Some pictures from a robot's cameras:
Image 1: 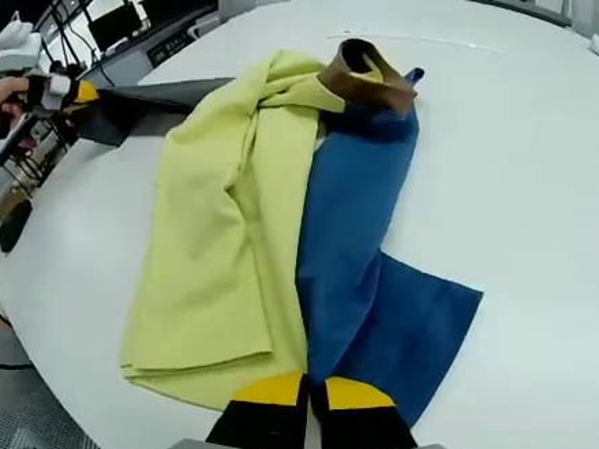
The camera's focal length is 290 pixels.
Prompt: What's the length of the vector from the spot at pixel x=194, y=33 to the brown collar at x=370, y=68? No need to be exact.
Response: 230 centimetres.

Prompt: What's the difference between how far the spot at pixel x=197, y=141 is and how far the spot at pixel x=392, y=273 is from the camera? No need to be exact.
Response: 8 centimetres.

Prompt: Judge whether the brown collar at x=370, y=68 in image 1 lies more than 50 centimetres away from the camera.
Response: No.

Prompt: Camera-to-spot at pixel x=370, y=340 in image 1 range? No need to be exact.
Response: 12 centimetres.

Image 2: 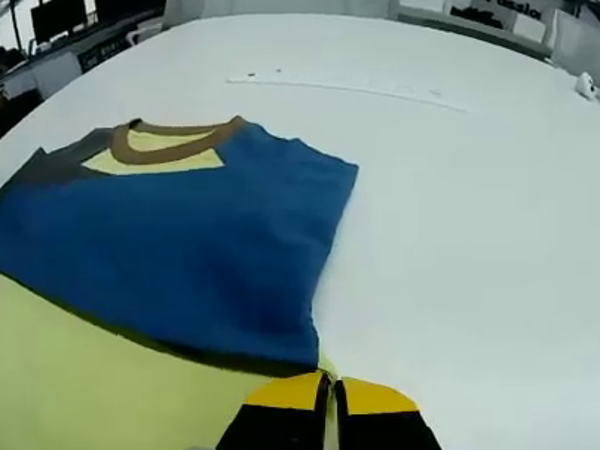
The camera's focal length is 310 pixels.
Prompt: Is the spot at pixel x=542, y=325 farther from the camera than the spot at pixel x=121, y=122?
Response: No.

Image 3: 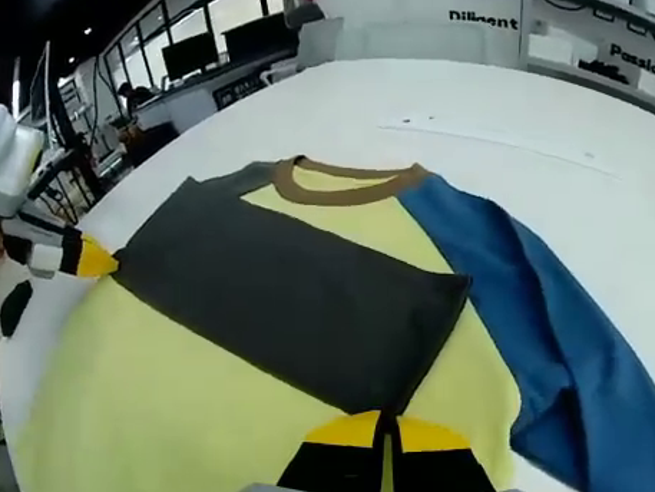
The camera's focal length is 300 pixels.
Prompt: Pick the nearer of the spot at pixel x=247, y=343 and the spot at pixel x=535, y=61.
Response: The spot at pixel x=247, y=343.

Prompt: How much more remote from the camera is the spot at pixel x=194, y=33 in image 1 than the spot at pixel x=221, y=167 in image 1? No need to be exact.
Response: 162 centimetres.

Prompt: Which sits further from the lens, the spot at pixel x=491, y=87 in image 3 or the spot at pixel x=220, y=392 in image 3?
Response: The spot at pixel x=491, y=87 in image 3.

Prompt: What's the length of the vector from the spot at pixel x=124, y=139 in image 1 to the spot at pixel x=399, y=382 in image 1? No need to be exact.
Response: 42 centimetres.

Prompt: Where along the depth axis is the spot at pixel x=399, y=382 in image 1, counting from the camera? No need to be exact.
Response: 10 centimetres.

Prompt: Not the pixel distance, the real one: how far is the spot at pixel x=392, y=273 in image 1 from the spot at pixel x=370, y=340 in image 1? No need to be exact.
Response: 4 centimetres.

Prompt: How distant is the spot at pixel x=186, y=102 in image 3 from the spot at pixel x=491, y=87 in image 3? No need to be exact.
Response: 207 centimetres.

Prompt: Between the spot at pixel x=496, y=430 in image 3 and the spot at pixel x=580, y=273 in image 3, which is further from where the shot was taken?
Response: The spot at pixel x=580, y=273 in image 3.

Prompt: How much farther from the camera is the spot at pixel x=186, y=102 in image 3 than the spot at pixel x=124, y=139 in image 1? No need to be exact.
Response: 152 centimetres.

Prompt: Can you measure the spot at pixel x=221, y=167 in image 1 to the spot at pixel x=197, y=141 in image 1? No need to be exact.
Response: 5 centimetres.

